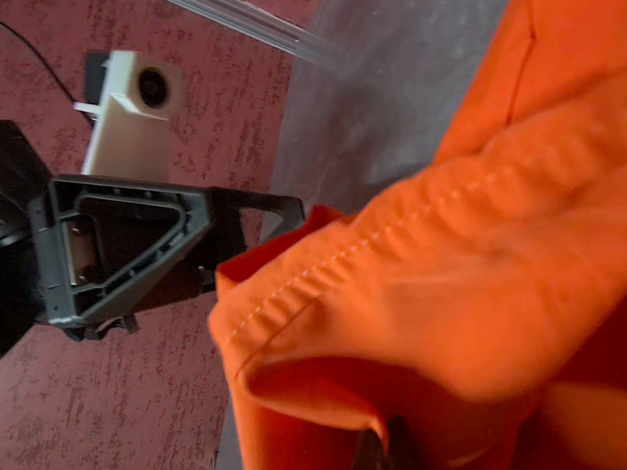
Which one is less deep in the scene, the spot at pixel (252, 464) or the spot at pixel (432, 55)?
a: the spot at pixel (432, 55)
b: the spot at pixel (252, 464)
b: the spot at pixel (252, 464)
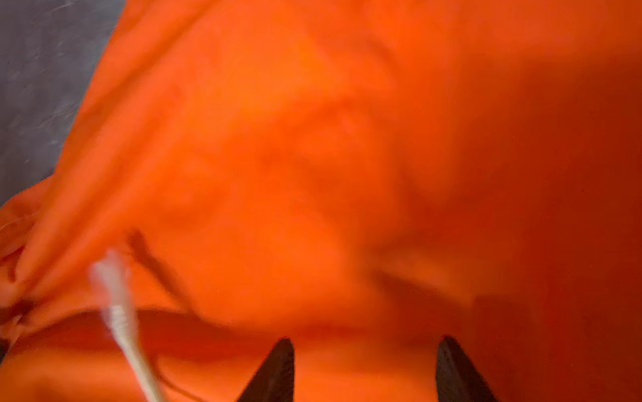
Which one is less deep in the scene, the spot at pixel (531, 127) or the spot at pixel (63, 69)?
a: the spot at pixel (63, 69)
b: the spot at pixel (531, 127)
b: the spot at pixel (531, 127)
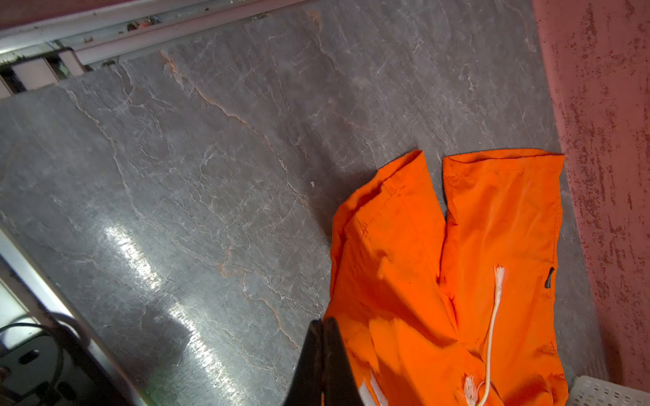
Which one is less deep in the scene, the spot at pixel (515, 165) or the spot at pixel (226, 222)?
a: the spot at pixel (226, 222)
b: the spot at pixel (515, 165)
a: the spot at pixel (226, 222)
